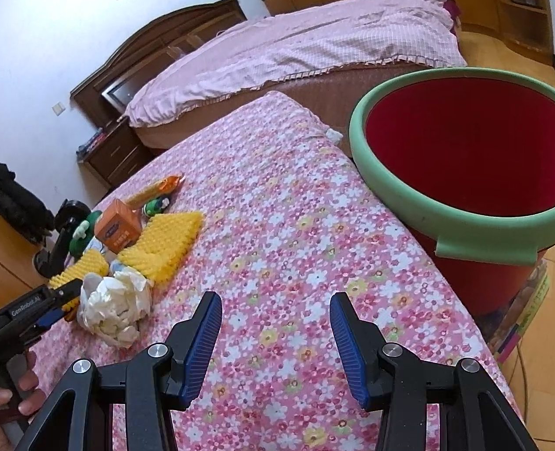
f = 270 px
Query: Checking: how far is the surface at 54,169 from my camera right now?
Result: That's 1.515m.
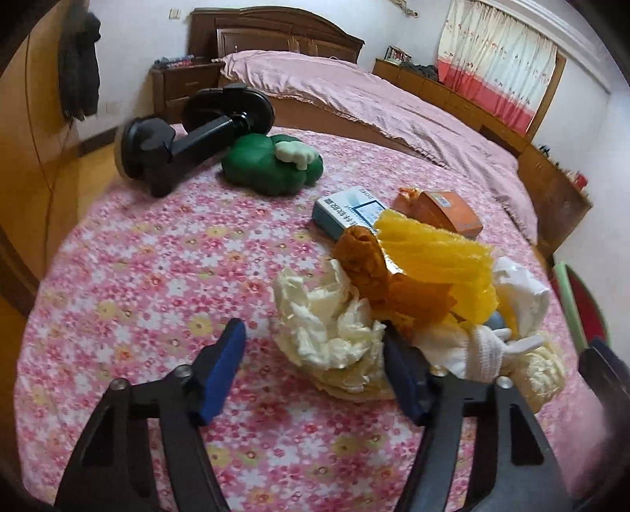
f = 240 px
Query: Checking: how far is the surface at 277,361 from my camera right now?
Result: That's 0.114m.
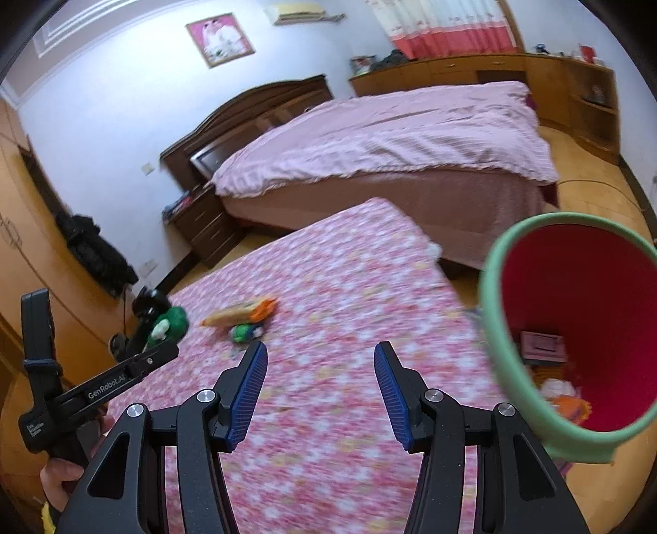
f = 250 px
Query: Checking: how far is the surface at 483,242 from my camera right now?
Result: That's 0.626m.
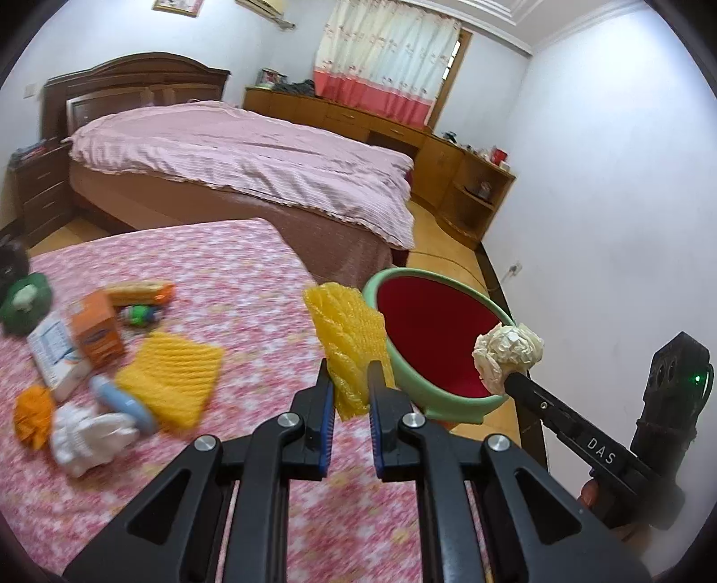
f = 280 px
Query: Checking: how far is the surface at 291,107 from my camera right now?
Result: That's 2.624m.
